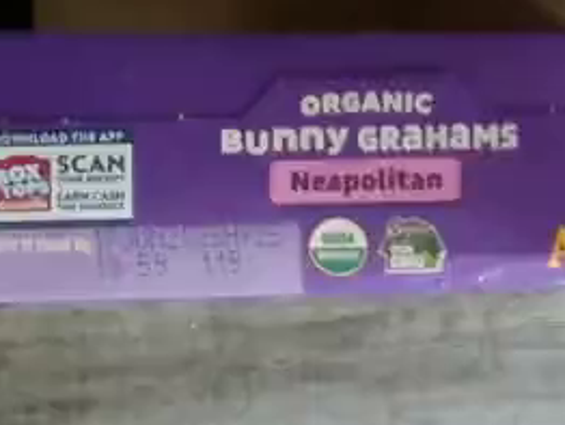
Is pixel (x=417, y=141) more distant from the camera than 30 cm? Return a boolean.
False
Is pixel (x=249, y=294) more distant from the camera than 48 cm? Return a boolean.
False
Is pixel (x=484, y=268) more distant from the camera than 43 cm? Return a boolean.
False
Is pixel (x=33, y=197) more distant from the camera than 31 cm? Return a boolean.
False
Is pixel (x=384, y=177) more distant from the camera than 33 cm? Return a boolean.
False
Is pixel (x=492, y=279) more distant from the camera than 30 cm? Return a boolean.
False
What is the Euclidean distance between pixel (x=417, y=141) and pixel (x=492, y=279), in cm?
Approx. 2.6 cm.
